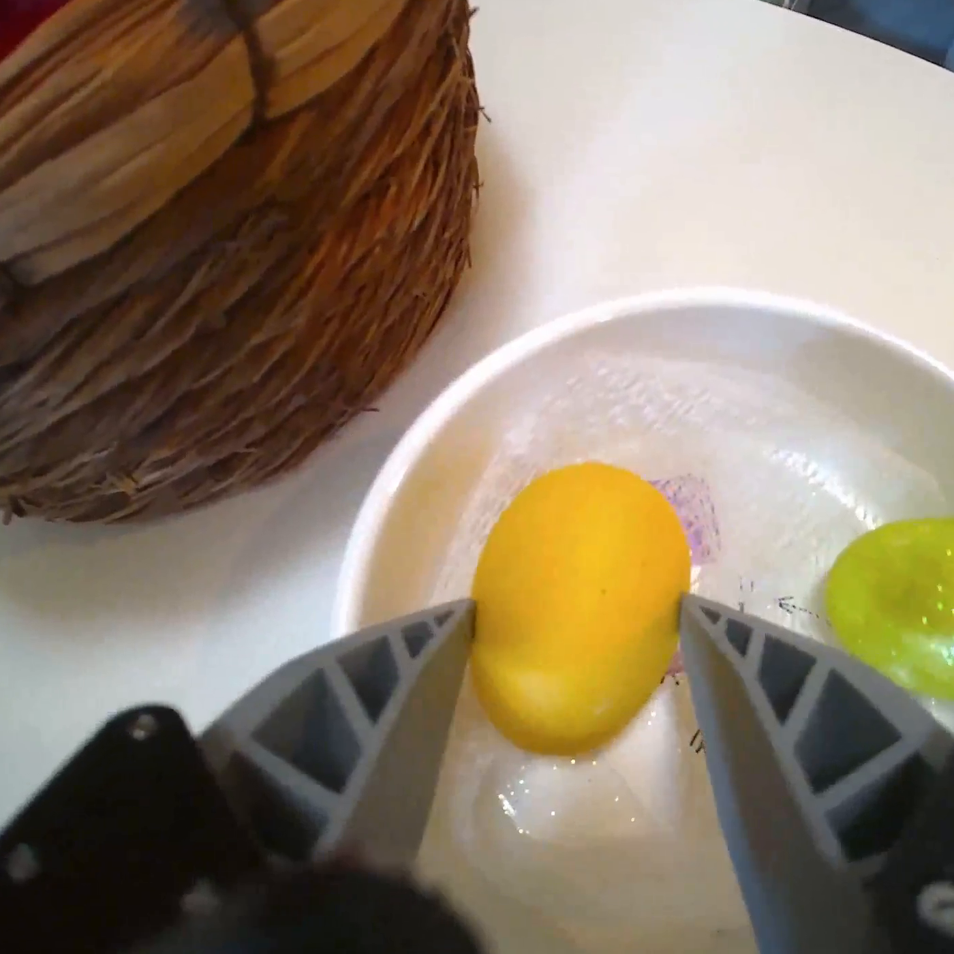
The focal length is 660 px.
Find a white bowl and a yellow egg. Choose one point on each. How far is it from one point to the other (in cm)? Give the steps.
White bowl: pixel (794, 428), depth ≈ 15.4 cm
Yellow egg: pixel (582, 570), depth ≈ 11.9 cm
Difference in the image plane ≈ 5.6 cm
Depth difference = 15.4 - 11.9 = 3.5 cm
Distance = sqrt(difference in the image plane^2 + depth difference^2) = sqrt(5.6^2 + 3.5^2) = 6.6 cm
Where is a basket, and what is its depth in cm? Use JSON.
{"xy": [182, 232], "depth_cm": 9.3}
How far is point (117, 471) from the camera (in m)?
0.13
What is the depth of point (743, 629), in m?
0.11
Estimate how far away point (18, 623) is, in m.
0.16
